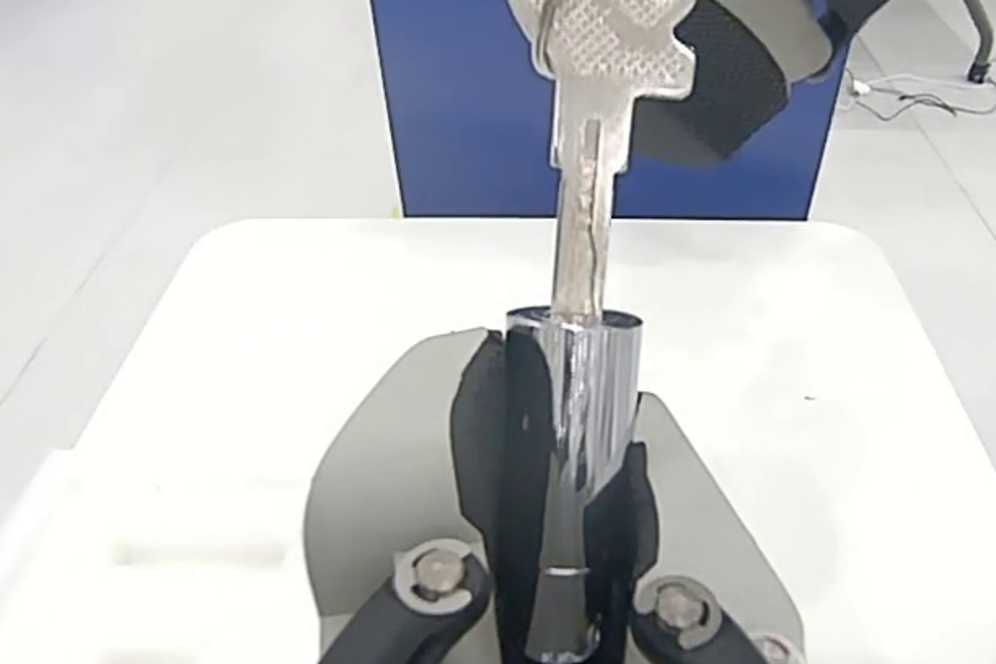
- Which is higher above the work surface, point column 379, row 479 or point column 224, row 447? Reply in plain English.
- Point column 379, row 479 is higher.
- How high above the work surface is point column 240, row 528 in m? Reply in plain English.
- It's 0.024 m up.
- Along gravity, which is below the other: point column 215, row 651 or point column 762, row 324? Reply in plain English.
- It's point column 762, row 324.
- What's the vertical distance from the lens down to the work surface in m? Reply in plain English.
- It's 0.371 m up.
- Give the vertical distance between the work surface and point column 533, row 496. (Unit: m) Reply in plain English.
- It's 0.287 m up.
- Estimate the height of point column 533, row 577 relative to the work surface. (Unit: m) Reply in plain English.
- Its height is 0.278 m.
